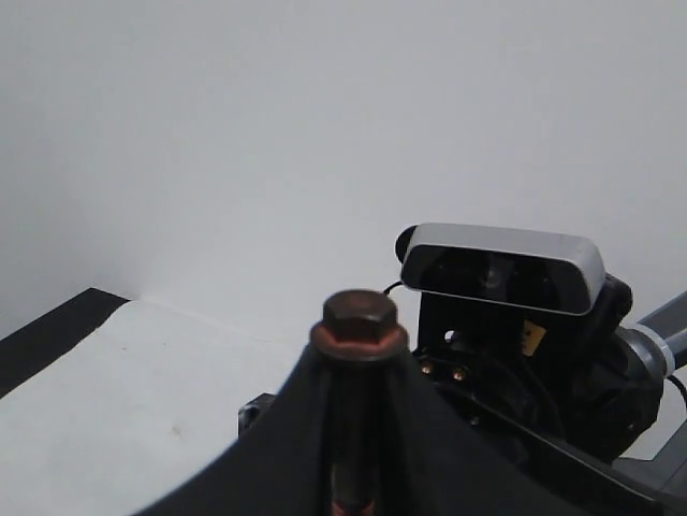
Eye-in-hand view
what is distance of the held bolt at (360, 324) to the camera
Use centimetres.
9.7 centimetres.
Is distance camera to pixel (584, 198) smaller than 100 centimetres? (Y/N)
Y.
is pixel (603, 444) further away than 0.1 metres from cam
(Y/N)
Y.
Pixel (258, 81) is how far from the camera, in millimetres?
613 millimetres.
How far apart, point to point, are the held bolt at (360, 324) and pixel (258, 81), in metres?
0.561 metres.
